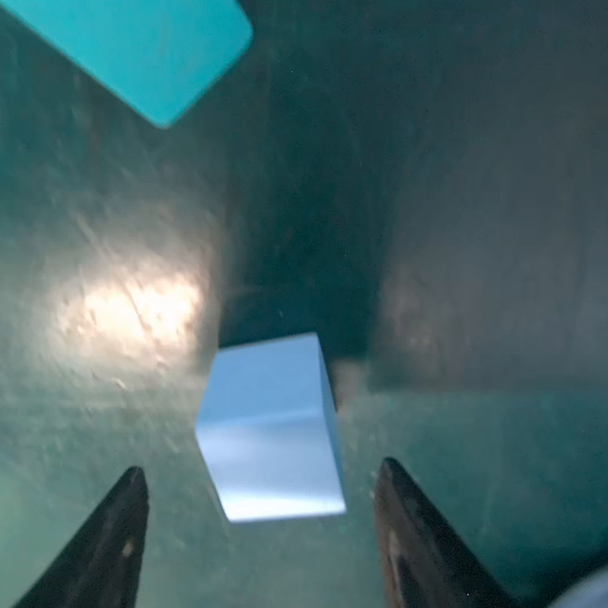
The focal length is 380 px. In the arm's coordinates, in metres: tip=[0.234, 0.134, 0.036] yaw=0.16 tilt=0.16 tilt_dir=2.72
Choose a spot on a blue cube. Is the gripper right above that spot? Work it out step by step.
Blue cube: pixel (265, 423)
Spot straight below the gripper: (248, 483)
Offset right in the image: about 0.003 m
Offset up in the image: about 0.018 m
Image right, in the arm's axes = (cos(yaw), sin(yaw)) = (cos(0.16), sin(0.16)) = (0.987, 0.159)
Image up, in the arm's axes = (-sin(yaw), cos(yaw)) = (-0.159, 0.987)
Move = offset right * image right + offset up * image up = 0.003 * (0.987, 0.159) + 0.018 * (-0.159, 0.987) = (0.000, 0.018) m
New position = tip + move = (0.234, 0.134) + (0.000, 0.018) = (0.234, 0.152) m
Length of the move = sqrt(0.000^2 + 0.018^2) = 0.018 m
Lined up (within 0.02 m)? 0.018 < 0.02, so yes
